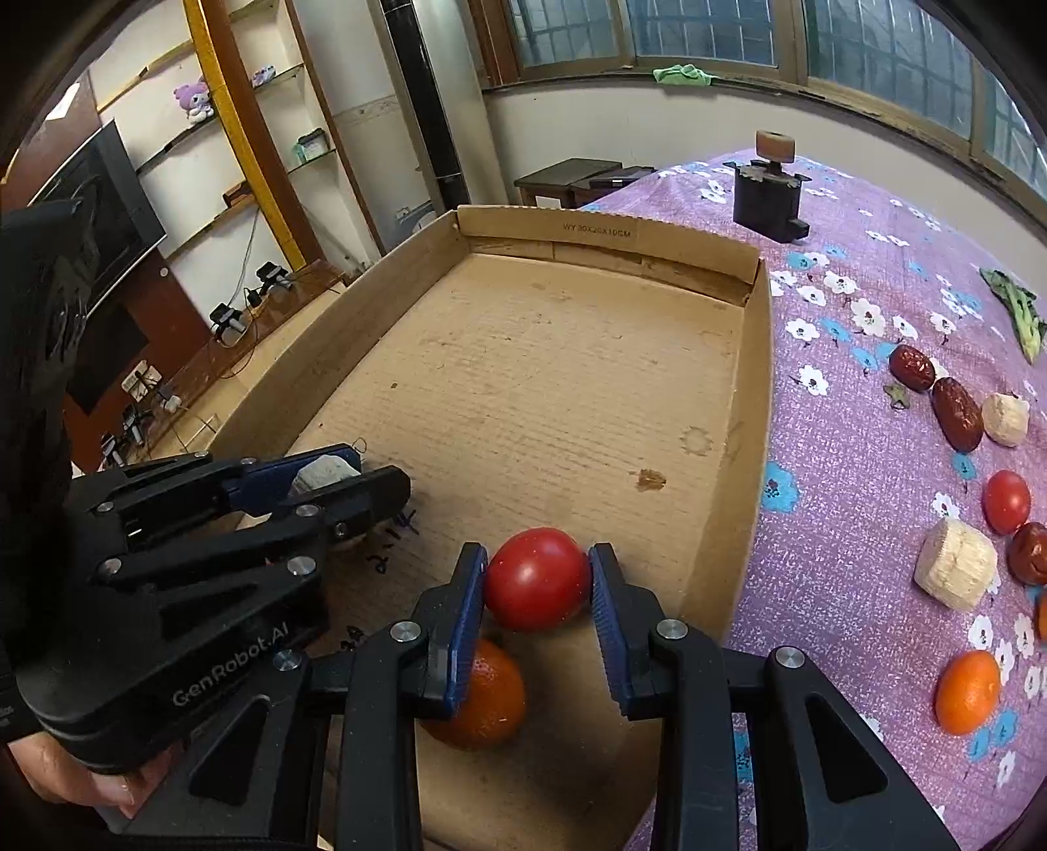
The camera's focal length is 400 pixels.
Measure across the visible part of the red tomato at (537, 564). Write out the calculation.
True size ~ 3.0 cm
Opposite edges: (537, 527), (537, 632)
Apparent size = 632 - 527 = 105 px
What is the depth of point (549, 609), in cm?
10.2
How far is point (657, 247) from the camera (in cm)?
20.5
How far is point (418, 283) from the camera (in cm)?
23.4
